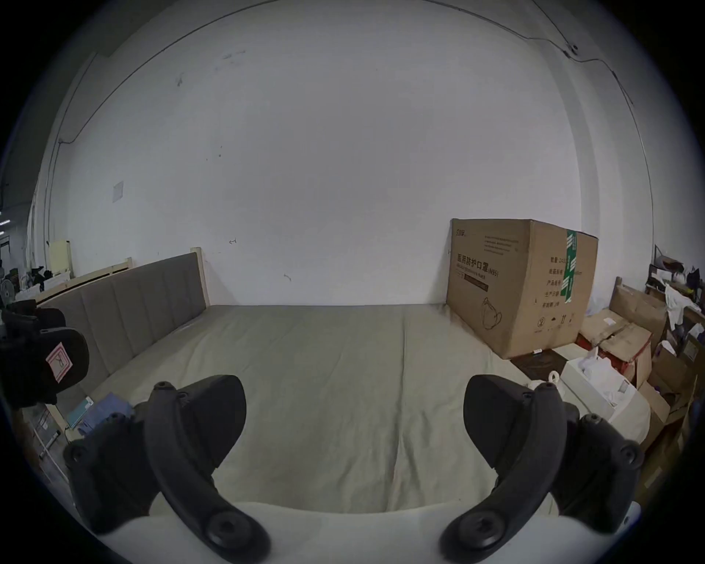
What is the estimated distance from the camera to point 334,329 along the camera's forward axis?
87.9 cm

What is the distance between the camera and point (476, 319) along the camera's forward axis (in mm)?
826

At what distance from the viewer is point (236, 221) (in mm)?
1054

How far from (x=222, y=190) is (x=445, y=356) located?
139.8 centimetres

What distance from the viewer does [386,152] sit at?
955 mm

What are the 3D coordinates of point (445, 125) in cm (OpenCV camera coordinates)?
(53.0, -89.2, 88.3)

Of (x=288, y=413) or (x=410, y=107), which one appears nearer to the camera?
(x=288, y=413)

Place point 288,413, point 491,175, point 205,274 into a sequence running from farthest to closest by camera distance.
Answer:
1. point 205,274
2. point 491,175
3. point 288,413

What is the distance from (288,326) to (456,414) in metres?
0.756

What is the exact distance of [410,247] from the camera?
3.605 ft

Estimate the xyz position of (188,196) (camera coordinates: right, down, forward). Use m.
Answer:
(-1.047, -0.550, 0.992)

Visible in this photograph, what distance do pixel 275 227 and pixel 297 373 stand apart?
2.599ft

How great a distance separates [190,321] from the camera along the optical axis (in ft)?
2.977

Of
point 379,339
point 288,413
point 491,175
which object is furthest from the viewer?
point 491,175

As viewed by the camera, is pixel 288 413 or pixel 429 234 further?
pixel 429 234

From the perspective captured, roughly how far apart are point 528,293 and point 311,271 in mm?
1017

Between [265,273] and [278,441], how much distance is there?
37.04 inches

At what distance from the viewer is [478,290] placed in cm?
81.2

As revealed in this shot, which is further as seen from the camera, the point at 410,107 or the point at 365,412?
the point at 410,107

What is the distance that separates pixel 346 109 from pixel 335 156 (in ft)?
0.983

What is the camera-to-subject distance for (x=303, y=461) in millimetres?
312

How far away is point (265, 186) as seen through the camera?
1005mm

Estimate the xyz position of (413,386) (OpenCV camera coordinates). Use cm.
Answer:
(17.2, 29.5, 52.9)
